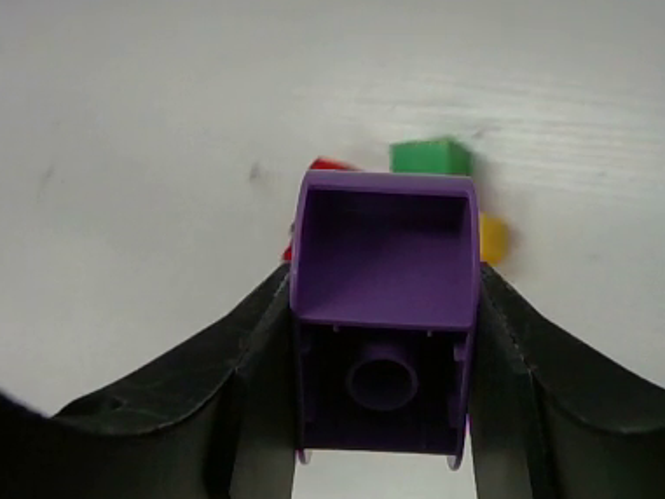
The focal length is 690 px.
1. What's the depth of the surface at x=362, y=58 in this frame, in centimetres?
Around 38.5 centimetres.
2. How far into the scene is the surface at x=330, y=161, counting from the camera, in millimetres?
Around 373 millimetres.
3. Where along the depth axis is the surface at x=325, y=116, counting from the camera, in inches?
Around 15.6 inches.
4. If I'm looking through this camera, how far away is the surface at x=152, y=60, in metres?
Around 0.472 metres.
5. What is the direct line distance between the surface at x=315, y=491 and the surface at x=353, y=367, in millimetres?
Around 279 millimetres.
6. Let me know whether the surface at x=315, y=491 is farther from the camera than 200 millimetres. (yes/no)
Yes.
